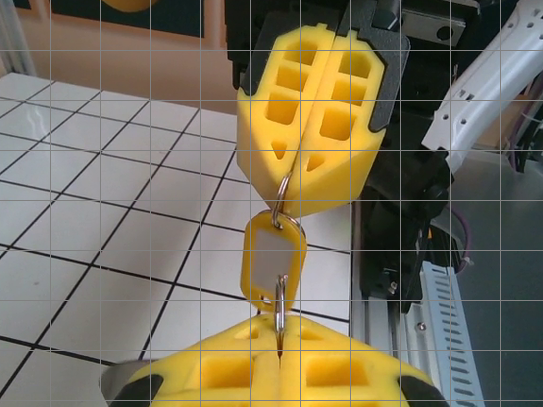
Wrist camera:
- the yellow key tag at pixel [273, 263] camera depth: 126 millimeters
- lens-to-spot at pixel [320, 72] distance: 126 millimeters
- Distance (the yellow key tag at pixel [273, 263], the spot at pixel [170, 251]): 352 millimeters
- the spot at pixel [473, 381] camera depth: 372 millimeters
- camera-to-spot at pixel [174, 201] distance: 519 millimeters
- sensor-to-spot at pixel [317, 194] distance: 121 millimeters
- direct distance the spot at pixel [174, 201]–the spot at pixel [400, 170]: 301 millimeters
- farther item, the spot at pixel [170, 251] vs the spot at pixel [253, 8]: The spot at pixel [170, 251]
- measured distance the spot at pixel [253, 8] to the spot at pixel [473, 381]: 399 millimeters
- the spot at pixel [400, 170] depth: 401 millimeters
